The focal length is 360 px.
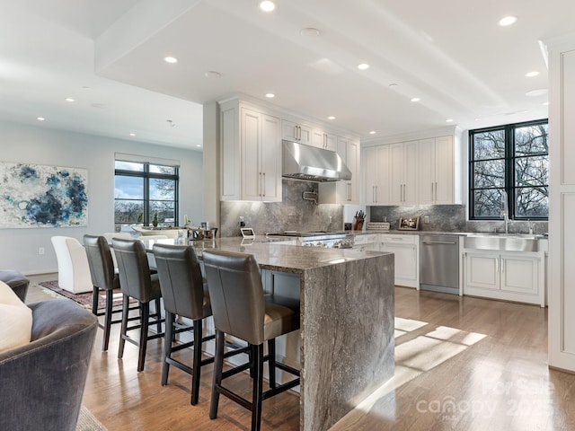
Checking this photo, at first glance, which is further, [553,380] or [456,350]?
[456,350]

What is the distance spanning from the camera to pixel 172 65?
3.27 m

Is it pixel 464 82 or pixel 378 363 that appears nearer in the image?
pixel 378 363

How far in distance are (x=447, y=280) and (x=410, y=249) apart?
709 millimetres

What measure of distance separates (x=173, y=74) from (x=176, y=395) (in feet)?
9.19

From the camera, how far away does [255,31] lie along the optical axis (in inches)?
105

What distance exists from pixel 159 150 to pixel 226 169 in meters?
5.00

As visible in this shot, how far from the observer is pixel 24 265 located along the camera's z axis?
6668 mm

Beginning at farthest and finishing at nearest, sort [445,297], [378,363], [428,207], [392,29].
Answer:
[428,207]
[445,297]
[392,29]
[378,363]

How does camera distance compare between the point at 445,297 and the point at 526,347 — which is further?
the point at 445,297

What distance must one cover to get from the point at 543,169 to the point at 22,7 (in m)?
6.35

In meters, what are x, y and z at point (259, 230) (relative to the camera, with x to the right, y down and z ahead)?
(-0.38, 0.20, 4.85)

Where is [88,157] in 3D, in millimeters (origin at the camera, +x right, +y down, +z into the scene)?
(-4061, -1183, 7355)

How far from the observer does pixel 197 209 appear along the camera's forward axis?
9.38m

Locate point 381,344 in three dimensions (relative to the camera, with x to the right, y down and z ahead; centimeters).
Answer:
(63, 87, 242)

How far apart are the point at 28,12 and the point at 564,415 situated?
4688 millimetres

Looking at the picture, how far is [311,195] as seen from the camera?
5805 millimetres

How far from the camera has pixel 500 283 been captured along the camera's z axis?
485 cm

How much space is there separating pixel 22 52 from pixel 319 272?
12.5ft

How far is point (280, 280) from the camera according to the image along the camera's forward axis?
8.20 ft

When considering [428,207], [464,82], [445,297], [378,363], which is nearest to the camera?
[378,363]

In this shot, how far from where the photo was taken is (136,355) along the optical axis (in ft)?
9.81

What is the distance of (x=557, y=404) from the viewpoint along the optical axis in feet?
7.24
